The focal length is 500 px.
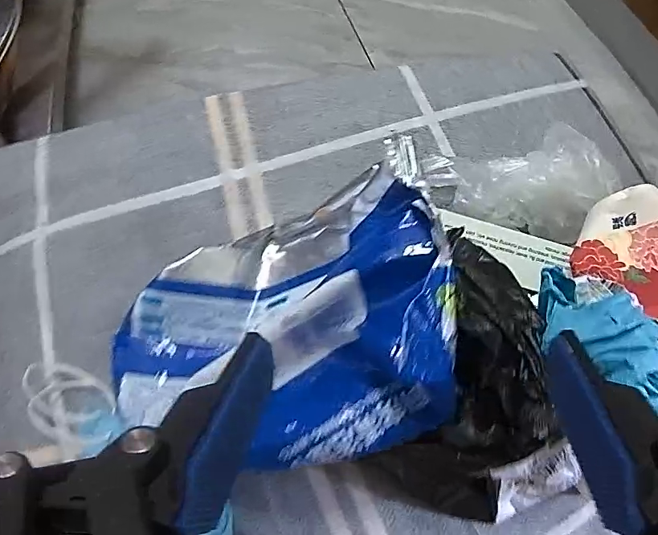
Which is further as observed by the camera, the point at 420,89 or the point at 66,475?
the point at 420,89

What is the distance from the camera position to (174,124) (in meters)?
0.284

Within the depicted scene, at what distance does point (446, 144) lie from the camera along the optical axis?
29.2 centimetres

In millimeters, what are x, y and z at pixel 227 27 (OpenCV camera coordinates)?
(-159, -344, 654)

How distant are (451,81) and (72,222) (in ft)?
0.850

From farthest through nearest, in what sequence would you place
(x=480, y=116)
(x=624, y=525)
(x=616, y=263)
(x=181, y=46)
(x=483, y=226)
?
(x=181, y=46)
(x=480, y=116)
(x=483, y=226)
(x=616, y=263)
(x=624, y=525)

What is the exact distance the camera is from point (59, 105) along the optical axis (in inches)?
18.14

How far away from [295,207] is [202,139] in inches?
2.89

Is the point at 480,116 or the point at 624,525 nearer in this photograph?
the point at 624,525

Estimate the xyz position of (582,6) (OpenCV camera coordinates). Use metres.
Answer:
(0.449, -0.475, 0.719)

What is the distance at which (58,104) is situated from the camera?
458 mm

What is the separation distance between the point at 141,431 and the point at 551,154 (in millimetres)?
235

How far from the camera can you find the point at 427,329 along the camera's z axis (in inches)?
5.55

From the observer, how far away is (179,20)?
0.659m

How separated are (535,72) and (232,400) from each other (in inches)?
13.13

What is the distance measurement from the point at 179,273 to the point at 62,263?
95 millimetres

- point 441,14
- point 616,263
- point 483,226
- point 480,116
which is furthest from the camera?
point 441,14

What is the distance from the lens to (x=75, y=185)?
0.262 meters

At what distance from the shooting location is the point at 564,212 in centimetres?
24.3

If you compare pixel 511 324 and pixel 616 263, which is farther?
pixel 616 263

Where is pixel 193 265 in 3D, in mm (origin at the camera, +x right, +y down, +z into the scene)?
(-57, 0, 200)

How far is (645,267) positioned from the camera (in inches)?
7.41

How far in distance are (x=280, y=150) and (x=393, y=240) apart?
0.148m
